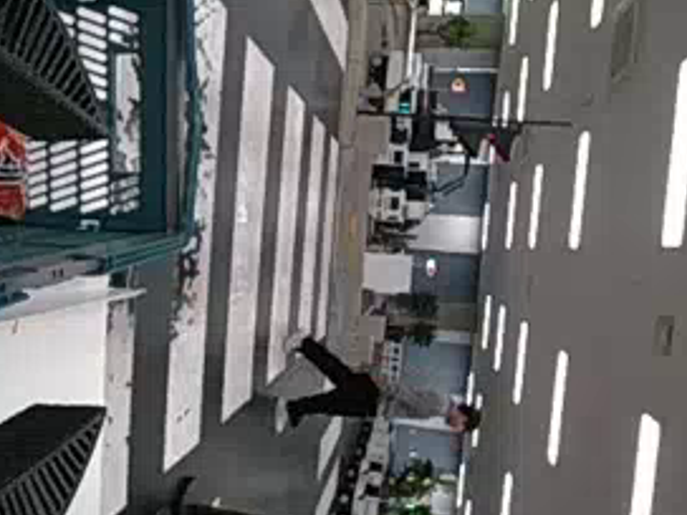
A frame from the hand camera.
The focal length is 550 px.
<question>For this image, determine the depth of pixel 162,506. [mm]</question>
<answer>Around 2438 mm.</answer>
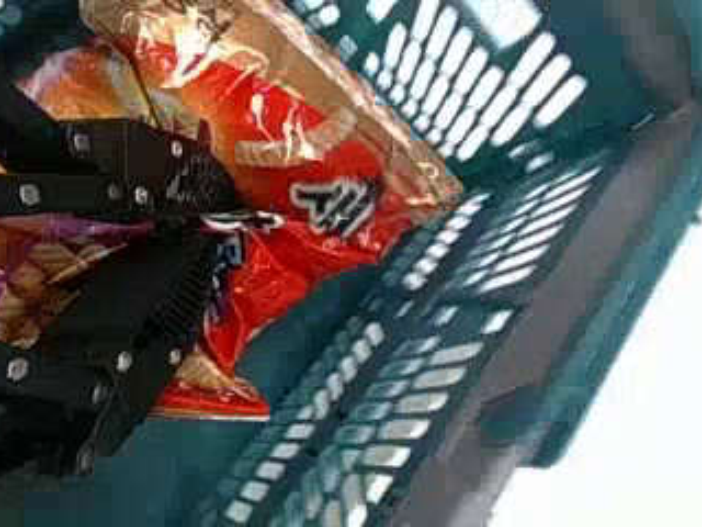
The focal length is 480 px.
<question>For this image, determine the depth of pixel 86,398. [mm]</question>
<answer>Around 110 mm.</answer>
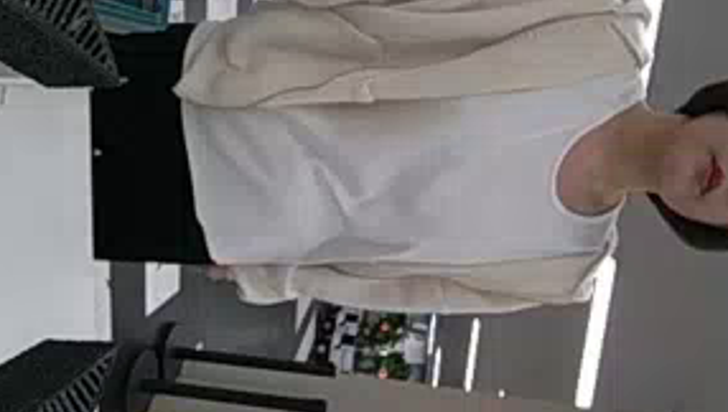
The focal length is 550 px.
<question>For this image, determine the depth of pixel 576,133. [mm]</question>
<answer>Around 731 mm.</answer>
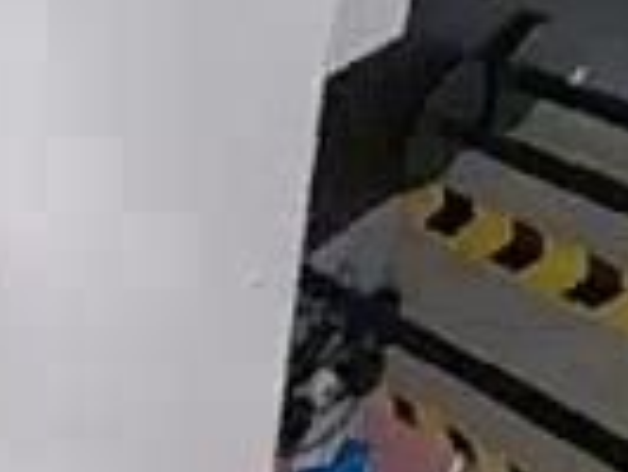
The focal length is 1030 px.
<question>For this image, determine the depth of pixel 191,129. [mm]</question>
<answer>Around 466 mm.</answer>
